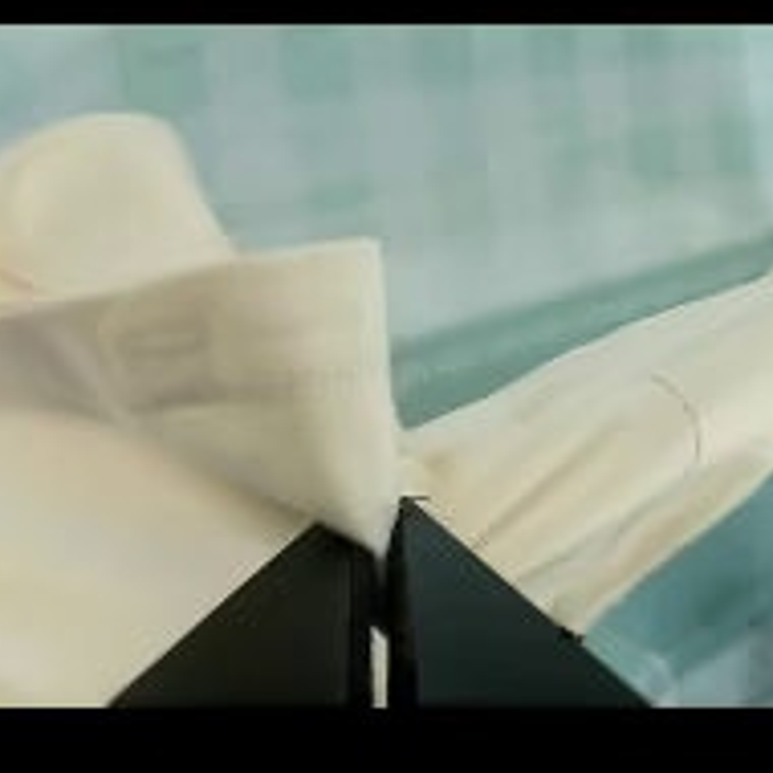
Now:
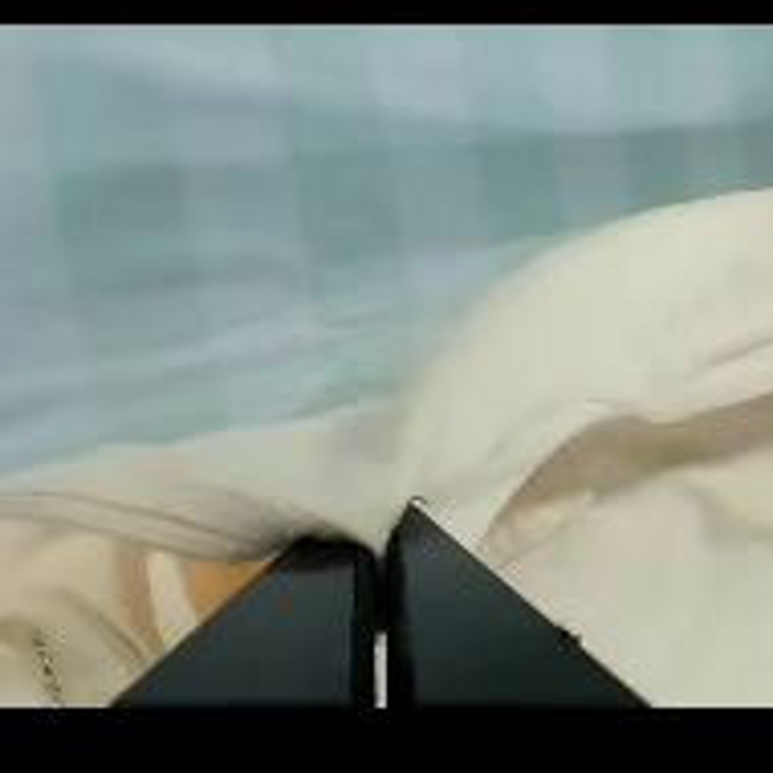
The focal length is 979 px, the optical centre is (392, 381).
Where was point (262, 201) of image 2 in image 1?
out of view
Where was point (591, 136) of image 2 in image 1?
out of view
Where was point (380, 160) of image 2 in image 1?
out of view
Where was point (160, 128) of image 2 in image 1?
out of view
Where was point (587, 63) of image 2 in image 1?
out of view
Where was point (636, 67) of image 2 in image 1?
out of view
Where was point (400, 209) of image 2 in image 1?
out of view
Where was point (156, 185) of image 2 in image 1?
out of view
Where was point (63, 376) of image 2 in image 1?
out of view
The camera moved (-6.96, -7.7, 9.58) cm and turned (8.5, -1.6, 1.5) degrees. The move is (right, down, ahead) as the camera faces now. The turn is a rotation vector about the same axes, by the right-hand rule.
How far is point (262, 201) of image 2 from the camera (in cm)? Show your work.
In image 1: out of view, so can't triangulate
Depth: about 31.7 cm
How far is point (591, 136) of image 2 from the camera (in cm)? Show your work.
In image 1: out of view, so can't triangulate
Depth: about 40.0 cm
